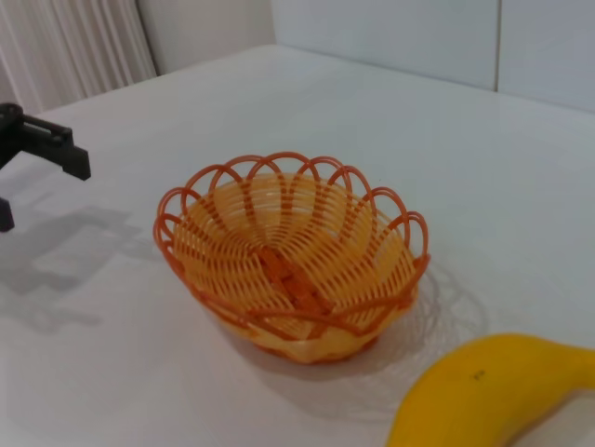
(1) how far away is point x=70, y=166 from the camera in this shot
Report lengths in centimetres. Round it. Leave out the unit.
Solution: 35
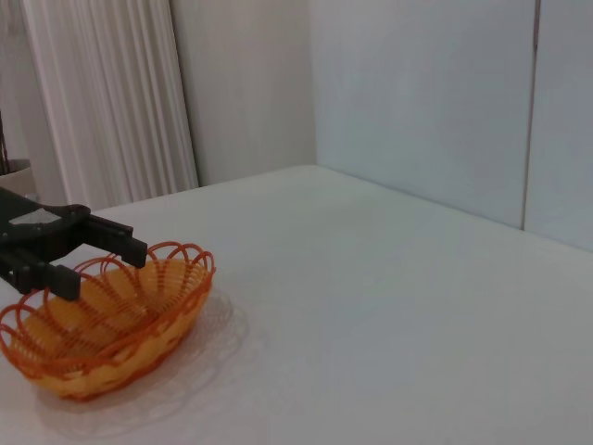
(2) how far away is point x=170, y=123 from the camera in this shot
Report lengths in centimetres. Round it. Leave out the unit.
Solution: 157
